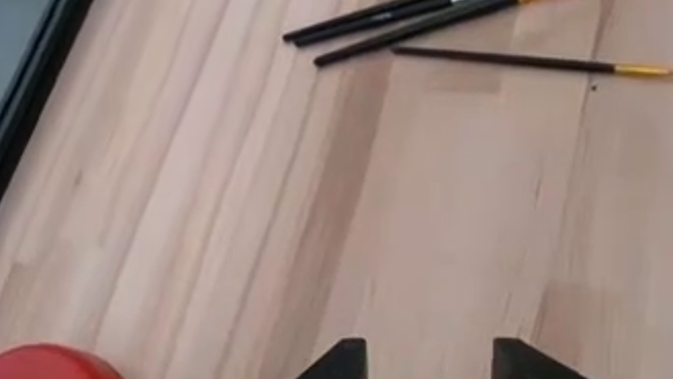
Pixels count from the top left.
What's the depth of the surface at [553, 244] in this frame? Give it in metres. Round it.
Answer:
Roughly 0.32 m
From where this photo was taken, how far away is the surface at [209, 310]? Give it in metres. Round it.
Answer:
Roughly 0.38 m
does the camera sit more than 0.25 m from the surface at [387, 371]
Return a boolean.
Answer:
True
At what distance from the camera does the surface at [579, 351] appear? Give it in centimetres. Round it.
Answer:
Roughly 29 cm
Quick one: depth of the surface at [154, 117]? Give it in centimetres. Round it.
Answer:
Roughly 46 cm
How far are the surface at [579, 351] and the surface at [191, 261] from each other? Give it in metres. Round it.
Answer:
Roughly 0.23 m
